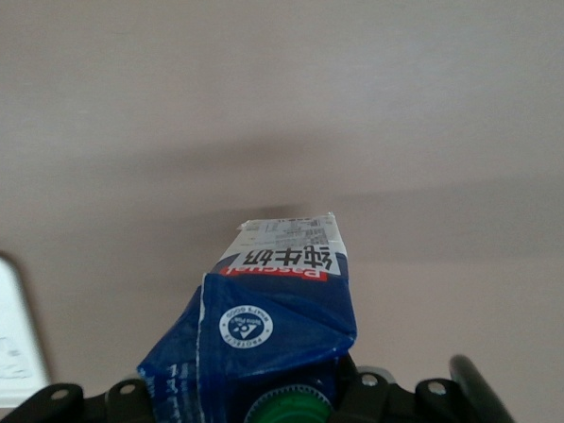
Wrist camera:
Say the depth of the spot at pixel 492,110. It's roughly 35.2 centimeters from the lens.
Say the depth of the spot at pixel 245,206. It's roughly 40.6 centimeters from the lens.
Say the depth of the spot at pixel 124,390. It's roughly 10.9 centimeters from the lens.
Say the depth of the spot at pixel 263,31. It's roughly 35.6 centimeters from the lens.
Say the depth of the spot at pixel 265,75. It's roughly 36.6 centimeters from the lens.
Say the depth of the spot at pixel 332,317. It's roughly 12.2 centimeters from the lens.
